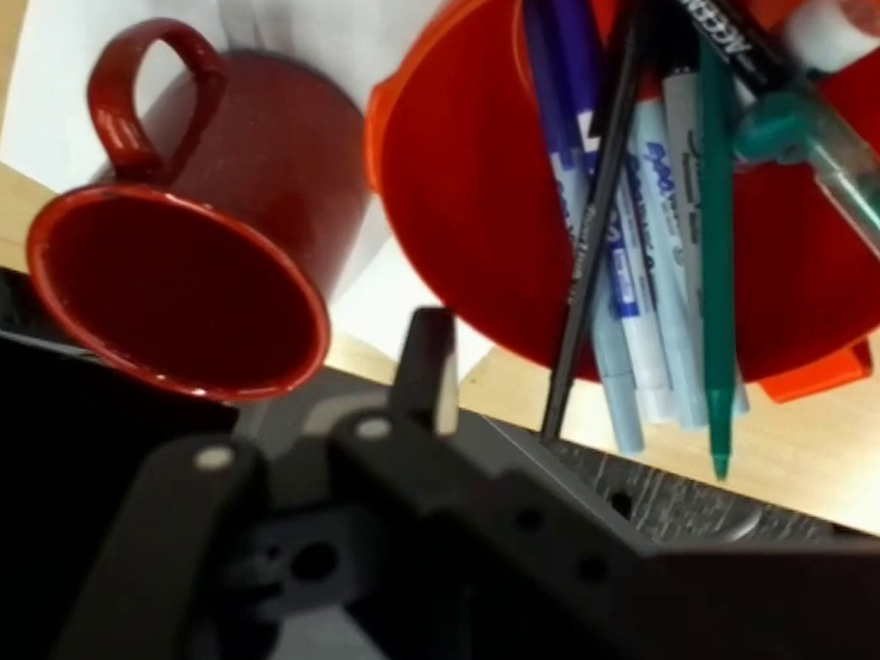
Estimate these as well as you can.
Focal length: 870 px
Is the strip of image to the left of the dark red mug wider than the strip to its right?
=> no
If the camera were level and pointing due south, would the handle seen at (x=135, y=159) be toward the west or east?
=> east
